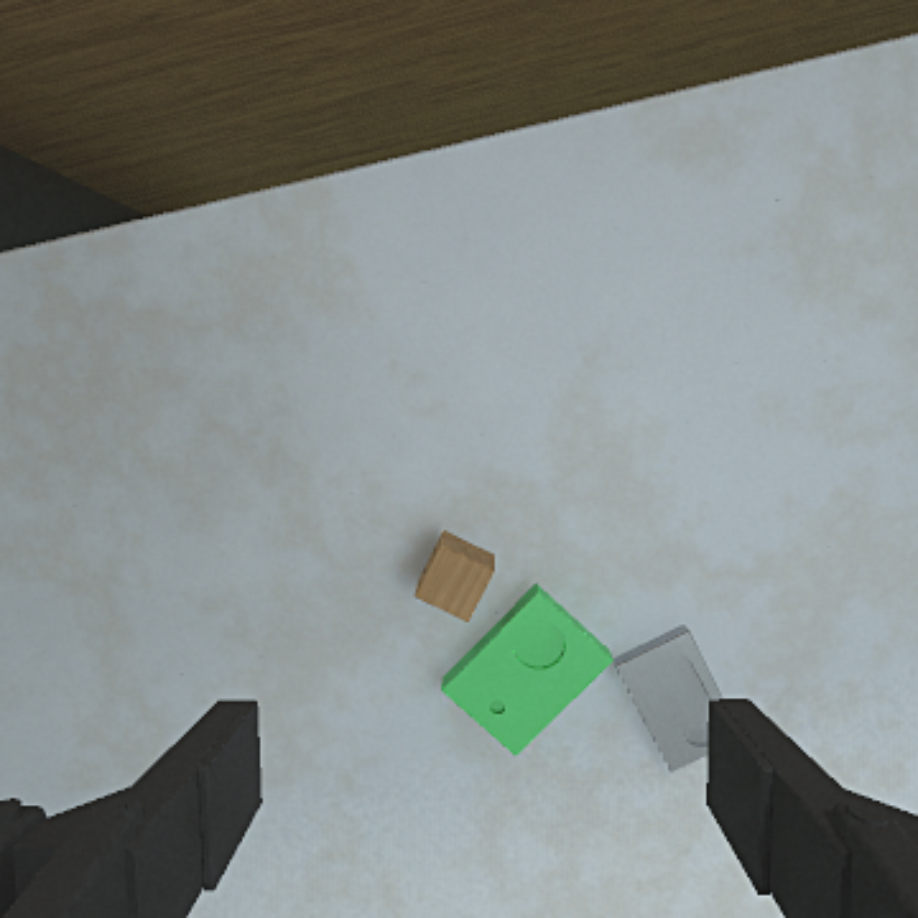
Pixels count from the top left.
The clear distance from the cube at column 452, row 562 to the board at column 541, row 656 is 0.8 inches.
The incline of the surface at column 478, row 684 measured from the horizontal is 0°.
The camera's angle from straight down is 8°.
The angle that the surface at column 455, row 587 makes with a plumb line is 90°.
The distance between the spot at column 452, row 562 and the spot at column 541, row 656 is 3.3 inches.
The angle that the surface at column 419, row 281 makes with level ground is 0°.
